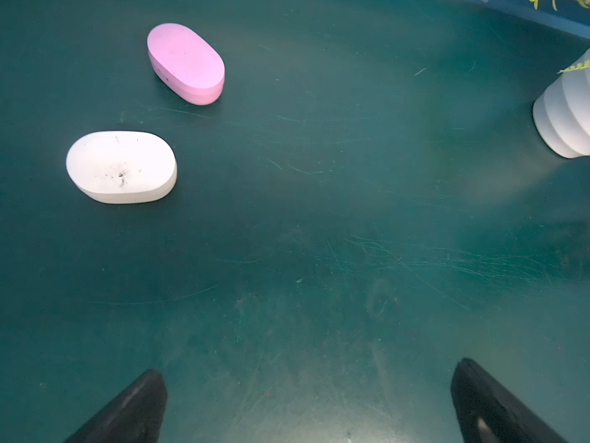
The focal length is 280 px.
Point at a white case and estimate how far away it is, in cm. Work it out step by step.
Position in the image: (121, 167)
Edge pixels: (121, 131), (121, 203)
Size in pixels = 203 − 131 = 72 px
Real size ≈ 4.4 cm
Depth = focal length × real size ÷ size in pixels = 280 × 4.4 ÷ 72 = 17.1 cm
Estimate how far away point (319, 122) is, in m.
0.27
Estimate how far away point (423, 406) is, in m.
0.23
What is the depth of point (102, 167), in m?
0.17
